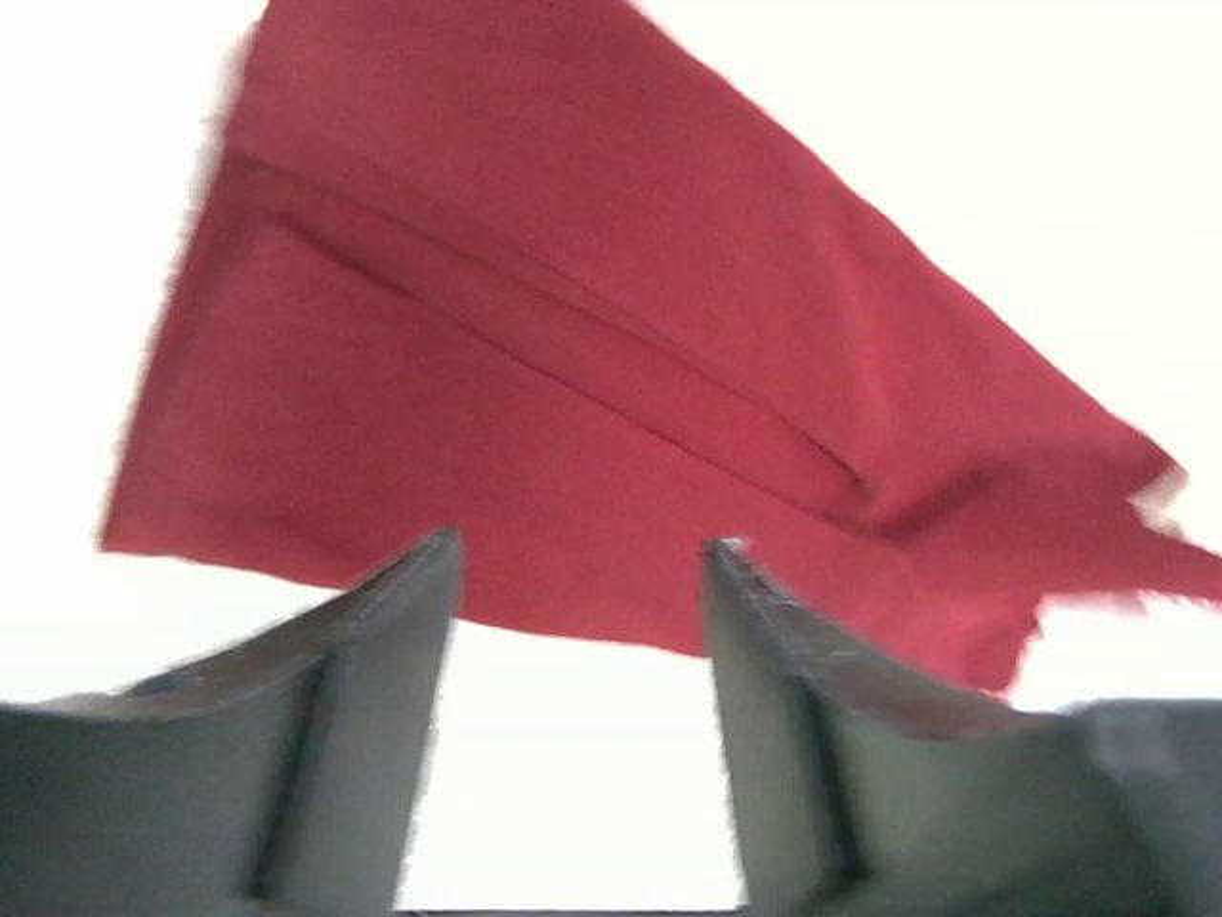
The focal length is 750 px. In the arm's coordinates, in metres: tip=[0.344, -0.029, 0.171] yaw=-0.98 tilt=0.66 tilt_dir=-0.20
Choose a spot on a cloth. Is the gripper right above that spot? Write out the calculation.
Cloth: at (520, 287)
Going straight down, the gripper lands at: (388, 352)
Offset right in the image ≈ 0.052 m
Offset up in the image ≈ 0.019 m
Image right, in the arm's axes = (cos(yaw), sin(yaw)) = (cos(-0.98), sin(-0.98)) = (0.557, -0.830)
Image up, in the arm's axes = (-sin(yaw), cos(yaw)) = (0.830, 0.557)
Move = offset right × image right + offset up × image up = 0.052 × (0.557, -0.830) + 0.019 × (0.830, 0.557) = (0.045, -0.033) m
New position = tip + move = (0.344, -0.029) + (0.045, -0.033) = (0.389, -0.062) m
Length of the move = √(0.045² + (-0.033)²) = 0.056 m
Lined up (within 0.02 m)? 0.056 ≥ 0.02, so no
